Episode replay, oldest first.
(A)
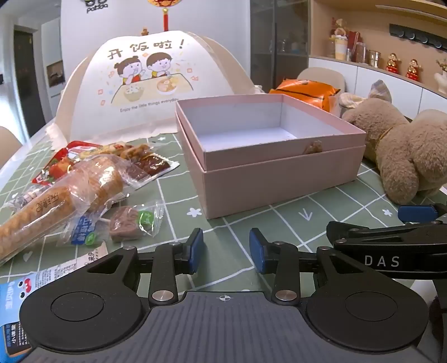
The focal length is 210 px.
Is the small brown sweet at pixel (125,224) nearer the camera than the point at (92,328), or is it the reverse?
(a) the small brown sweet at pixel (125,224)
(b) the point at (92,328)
(b) the point at (92,328)

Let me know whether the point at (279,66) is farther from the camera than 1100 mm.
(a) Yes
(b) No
(a) Yes

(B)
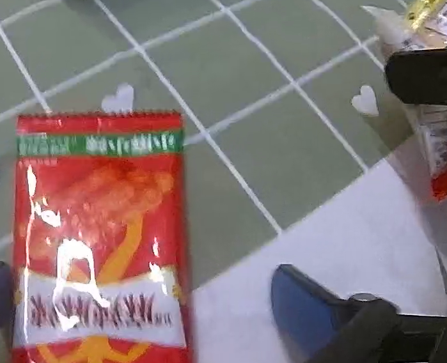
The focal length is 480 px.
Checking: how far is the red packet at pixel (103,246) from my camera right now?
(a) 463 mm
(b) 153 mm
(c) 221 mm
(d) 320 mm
(b) 153 mm

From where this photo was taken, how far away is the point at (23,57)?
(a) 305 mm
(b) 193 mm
(b) 193 mm

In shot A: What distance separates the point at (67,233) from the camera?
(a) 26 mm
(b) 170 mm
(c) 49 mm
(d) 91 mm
(b) 170 mm

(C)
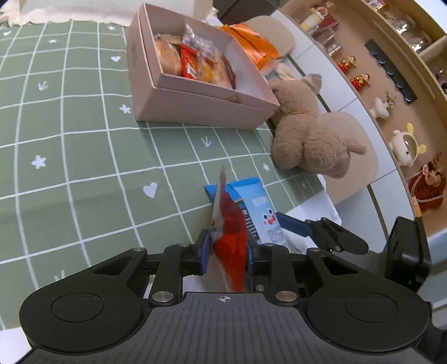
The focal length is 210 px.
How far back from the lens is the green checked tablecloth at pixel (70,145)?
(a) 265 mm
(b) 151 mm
(b) 151 mm

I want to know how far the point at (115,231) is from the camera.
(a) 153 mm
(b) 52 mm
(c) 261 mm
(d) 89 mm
(a) 153 mm

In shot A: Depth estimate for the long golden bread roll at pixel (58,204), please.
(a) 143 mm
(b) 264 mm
(a) 143 mm

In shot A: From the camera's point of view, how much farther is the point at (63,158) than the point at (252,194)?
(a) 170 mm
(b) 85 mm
(b) 85 mm

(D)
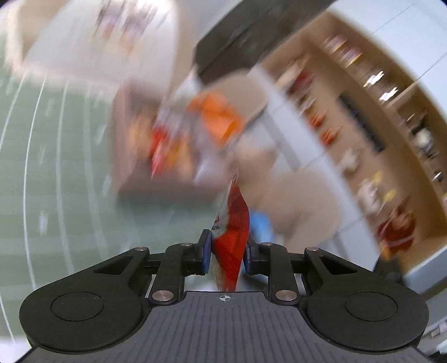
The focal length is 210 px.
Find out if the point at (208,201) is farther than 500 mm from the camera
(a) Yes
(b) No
(b) No

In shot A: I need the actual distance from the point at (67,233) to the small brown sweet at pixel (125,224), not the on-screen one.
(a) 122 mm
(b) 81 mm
(b) 81 mm

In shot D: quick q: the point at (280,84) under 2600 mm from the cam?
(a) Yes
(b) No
(a) Yes

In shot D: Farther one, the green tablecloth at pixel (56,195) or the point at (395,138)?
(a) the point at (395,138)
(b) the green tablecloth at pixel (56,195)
(a) the point at (395,138)

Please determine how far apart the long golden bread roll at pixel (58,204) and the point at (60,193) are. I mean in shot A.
10 mm

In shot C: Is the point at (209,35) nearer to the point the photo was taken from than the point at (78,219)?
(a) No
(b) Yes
(a) No

